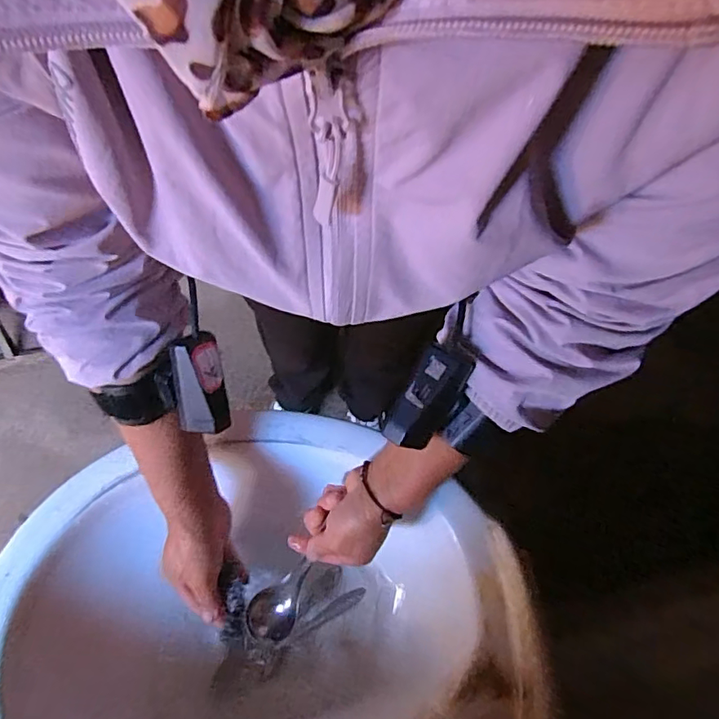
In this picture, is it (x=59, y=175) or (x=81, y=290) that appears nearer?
(x=59, y=175)

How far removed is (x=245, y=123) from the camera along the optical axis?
0.555ft

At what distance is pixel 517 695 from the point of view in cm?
40.9

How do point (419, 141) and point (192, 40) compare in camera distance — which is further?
point (419, 141)

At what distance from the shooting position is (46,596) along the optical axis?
42.5 centimetres

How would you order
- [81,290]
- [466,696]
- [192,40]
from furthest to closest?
[466,696] → [81,290] → [192,40]

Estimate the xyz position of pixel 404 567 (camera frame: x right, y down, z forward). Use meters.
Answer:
(0.042, 0.204, 0.501)

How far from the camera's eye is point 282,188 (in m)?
0.20

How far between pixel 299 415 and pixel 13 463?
3.279ft

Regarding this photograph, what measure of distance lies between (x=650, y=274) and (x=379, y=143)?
170 mm

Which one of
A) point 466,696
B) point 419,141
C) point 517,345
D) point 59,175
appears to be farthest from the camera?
point 466,696

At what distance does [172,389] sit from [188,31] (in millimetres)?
292

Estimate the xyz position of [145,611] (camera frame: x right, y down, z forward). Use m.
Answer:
(-0.212, 0.250, 0.481)

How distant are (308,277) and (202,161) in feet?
0.23

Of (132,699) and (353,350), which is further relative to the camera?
(353,350)

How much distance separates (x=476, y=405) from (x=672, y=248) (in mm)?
152

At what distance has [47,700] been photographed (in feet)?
1.31

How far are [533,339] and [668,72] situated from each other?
0.18 m

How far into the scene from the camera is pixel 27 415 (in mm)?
1161

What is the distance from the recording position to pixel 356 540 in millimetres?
408

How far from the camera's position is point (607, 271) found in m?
0.28

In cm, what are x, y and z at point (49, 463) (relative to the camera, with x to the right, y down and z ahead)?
(-73.4, 24.7, 114.8)

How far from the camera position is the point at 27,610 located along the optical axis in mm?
411
